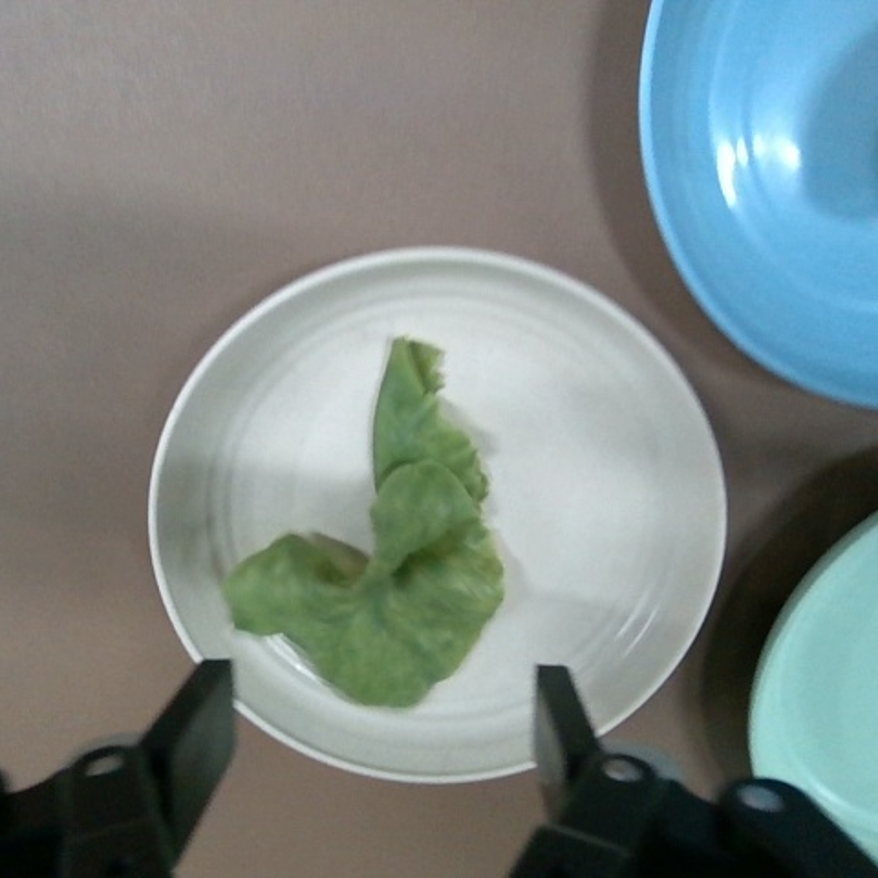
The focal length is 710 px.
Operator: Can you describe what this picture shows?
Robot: A crumpled green leaf lies on a whitish plate on a brownish surface, with part of a blue dish and a mint-green dish on the right and dark gripper fingers at the bottom.
Operator: I want to touch the lettuce at (383, 560). How should I move, in my own frame in meters? Leave out the unit. Count right and down and forward as positive.
Robot: (-0.006, -0.015, +0.085)
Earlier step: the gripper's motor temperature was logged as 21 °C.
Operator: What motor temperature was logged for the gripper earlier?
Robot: The gripper's motor temperature was logged as 21 °C.
Operator: From the wrist camera, does the beige plate at (624, 458) show up left or right of the gripper?
Robot: right
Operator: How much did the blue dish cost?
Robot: I can't tell the price of the blue dish from a photo.
Operator: With 0.04 m more along my pointing direction, would I still be short of the beige plate at (624, 458)? Return a boolean.
Robot: True
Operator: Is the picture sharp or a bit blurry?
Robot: A bit soft and blurry
